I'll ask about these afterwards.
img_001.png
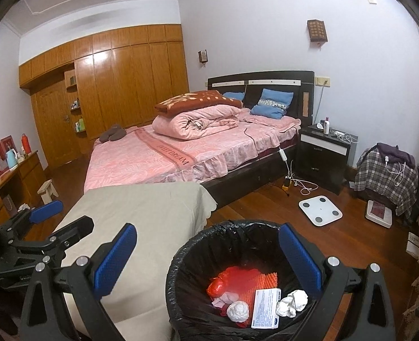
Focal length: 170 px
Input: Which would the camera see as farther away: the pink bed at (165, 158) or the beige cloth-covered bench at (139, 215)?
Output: the pink bed
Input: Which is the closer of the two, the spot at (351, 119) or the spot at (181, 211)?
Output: the spot at (181, 211)
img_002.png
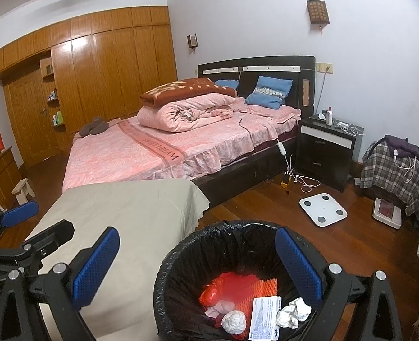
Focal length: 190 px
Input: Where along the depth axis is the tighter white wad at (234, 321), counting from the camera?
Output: roughly 29.6 centimetres
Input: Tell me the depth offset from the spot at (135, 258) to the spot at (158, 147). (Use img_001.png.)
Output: roughly 93.2 centimetres
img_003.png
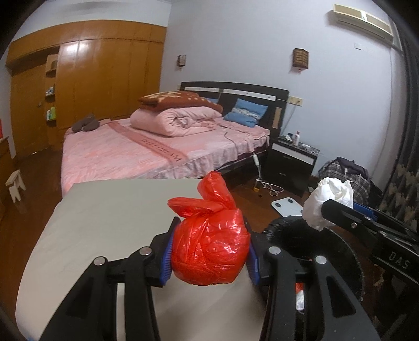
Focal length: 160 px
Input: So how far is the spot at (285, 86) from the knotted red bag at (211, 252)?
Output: roughly 202.9 centimetres
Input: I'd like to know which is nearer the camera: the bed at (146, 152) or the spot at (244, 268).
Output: the spot at (244, 268)
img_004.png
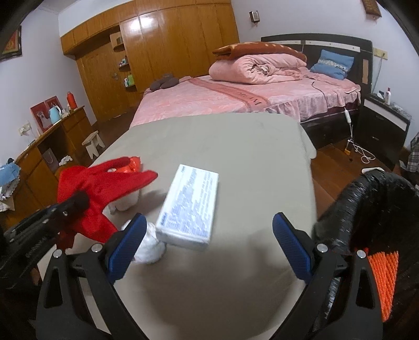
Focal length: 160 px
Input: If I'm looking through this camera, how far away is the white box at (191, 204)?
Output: roughly 17.2 centimetres
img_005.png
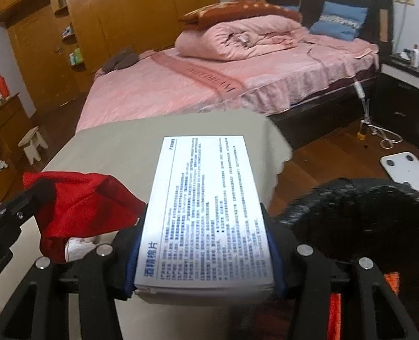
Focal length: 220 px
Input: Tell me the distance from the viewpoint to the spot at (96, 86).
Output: roughly 134.4 centimetres
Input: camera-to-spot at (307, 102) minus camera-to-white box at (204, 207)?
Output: roughly 89.7 centimetres
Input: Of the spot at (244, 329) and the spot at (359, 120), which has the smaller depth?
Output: the spot at (244, 329)
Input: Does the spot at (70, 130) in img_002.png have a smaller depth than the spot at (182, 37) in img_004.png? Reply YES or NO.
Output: NO
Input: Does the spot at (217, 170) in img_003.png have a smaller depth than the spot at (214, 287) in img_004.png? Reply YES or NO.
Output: NO
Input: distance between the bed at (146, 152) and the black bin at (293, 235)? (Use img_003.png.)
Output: roughly 87.3 centimetres
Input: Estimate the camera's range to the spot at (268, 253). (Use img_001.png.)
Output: roughly 40.5 centimetres
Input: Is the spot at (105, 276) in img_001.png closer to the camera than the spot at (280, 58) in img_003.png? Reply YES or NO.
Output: YES
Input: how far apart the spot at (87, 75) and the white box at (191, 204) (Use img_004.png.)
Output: roughly 413.0 centimetres
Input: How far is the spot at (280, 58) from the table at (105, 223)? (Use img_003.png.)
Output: roughly 220.2 centimetres
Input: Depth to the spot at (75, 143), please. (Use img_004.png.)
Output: roughly 148.6 centimetres
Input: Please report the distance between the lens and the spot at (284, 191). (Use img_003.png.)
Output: roughly 152.1 centimetres
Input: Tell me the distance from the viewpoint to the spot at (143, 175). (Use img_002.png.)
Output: roughly 93.7 centimetres
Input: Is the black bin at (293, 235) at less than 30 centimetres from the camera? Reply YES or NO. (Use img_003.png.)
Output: NO
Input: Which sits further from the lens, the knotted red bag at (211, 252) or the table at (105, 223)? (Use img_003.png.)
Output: the table
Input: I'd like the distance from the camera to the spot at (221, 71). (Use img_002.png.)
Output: roughly 234.3 centimetres
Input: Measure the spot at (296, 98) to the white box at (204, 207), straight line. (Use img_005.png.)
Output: roughly 102.0 centimetres
